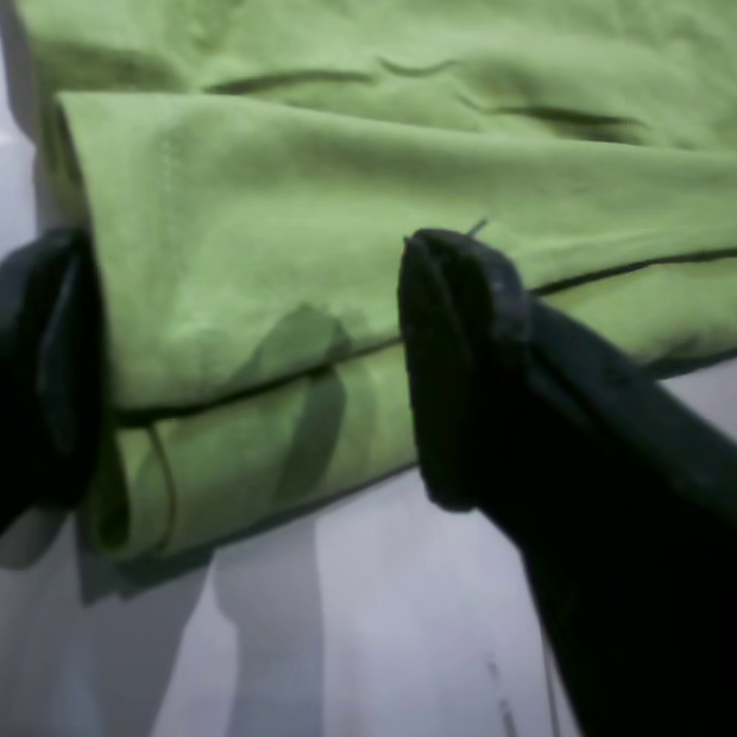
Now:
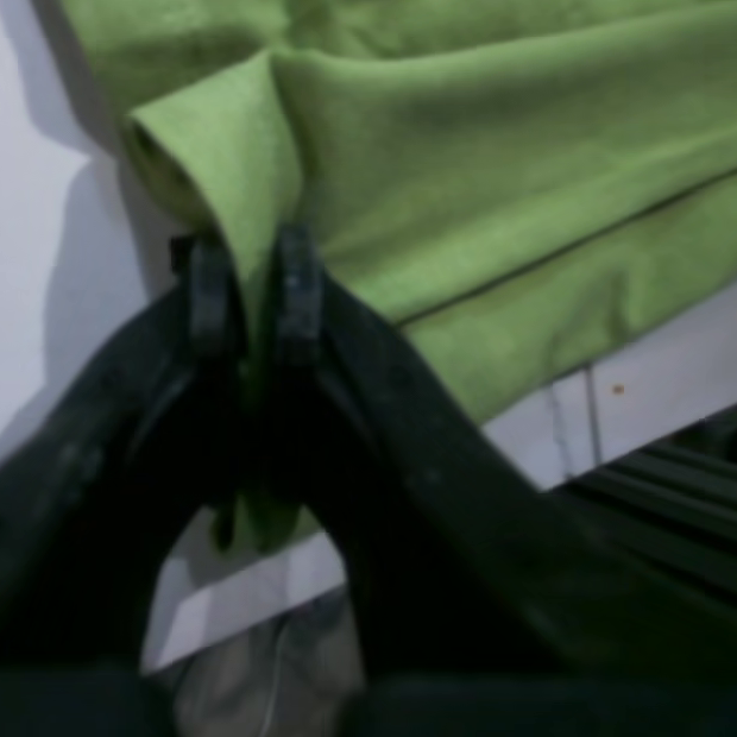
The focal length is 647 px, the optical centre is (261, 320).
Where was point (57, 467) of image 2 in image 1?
on the gripper
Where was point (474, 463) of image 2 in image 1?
on the gripper
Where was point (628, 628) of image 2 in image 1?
on the gripper
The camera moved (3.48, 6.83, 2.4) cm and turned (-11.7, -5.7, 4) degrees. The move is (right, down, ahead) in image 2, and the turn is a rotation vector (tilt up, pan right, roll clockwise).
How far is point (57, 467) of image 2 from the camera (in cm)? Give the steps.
In image 1: it moves with the camera, so can't triangulate
Depth by eye ≈ 6.8 cm
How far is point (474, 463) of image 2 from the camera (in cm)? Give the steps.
In image 1: it moves with the camera, so can't triangulate
Depth by eye ≈ 6.7 cm
